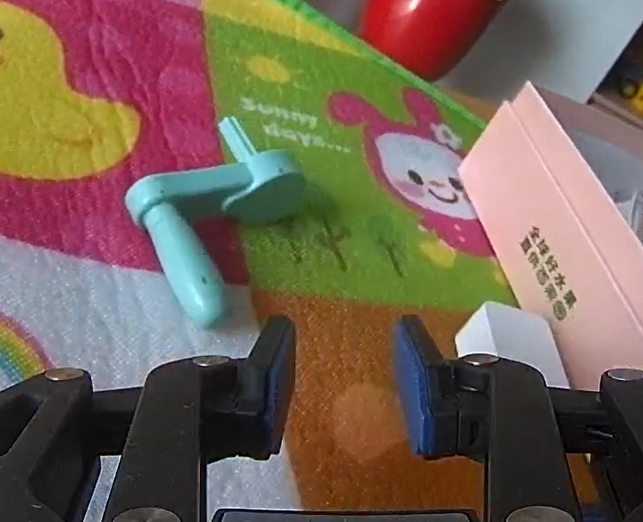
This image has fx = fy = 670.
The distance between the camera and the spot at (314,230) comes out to 273 mm.
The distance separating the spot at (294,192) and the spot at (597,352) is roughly 137 mm.
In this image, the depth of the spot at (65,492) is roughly 81 mm.
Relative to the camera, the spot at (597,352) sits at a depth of 251 mm.
